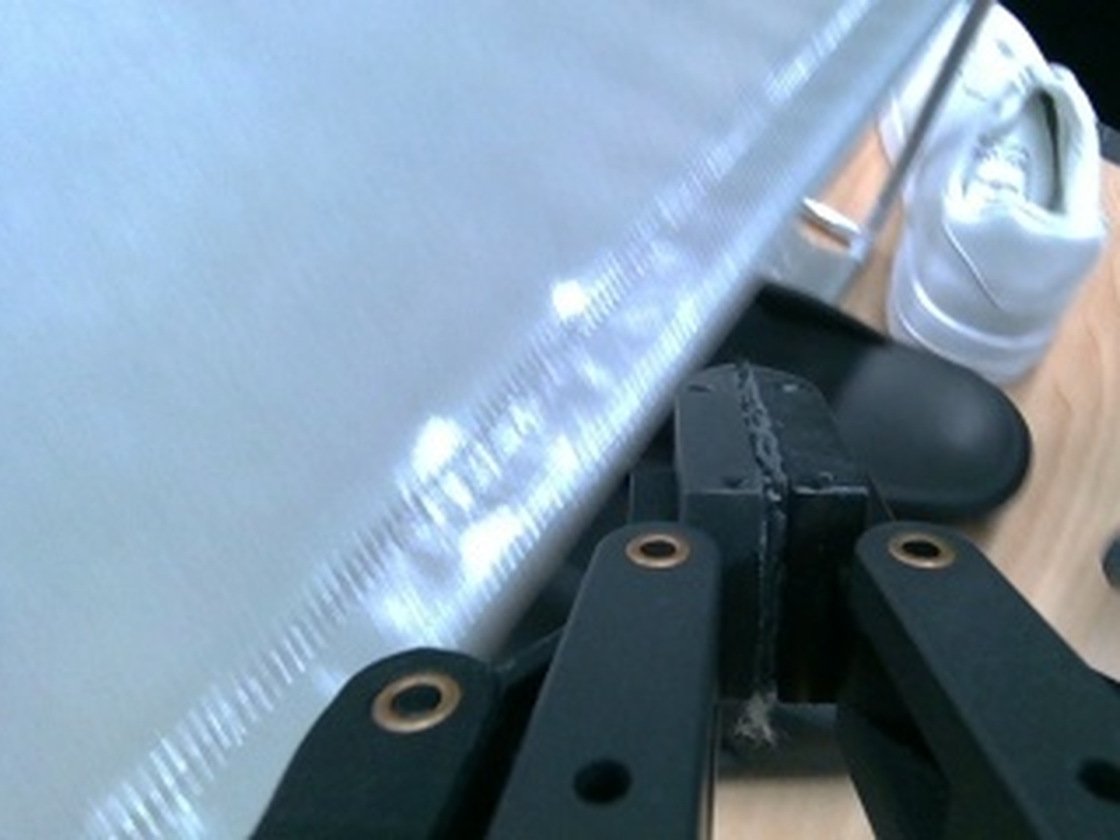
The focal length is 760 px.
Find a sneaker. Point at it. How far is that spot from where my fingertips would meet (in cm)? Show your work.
Where the fingertips would meet: pixel (733, 433), depth ≈ 11.2 cm
Sneaker: pixel (1006, 232), depth ≈ 32.2 cm
Forward = object depth − fingertip depth = 32.2 − 11.2 = 21.0 cm
Right of the fingertips ≈ 13.5 cm
Down from the fingertips ≈ -8.2 cm
Straight-line distance = √(forward² + right² + down²) = √(21.0² + 13.5² + (-8.2)²) = 26.3 cm
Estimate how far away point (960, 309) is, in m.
0.355
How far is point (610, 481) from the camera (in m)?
0.135
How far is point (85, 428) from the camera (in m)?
0.133
